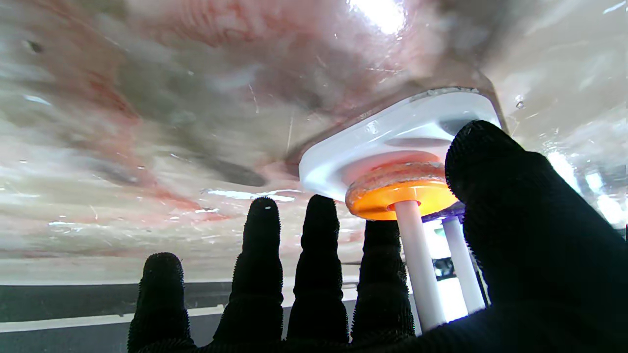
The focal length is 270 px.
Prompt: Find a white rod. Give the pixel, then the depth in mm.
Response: (416, 265), 103 mm

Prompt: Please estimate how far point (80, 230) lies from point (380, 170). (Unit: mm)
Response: Approximately 228 mm.

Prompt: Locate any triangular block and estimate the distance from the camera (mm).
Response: No triangular block in view.

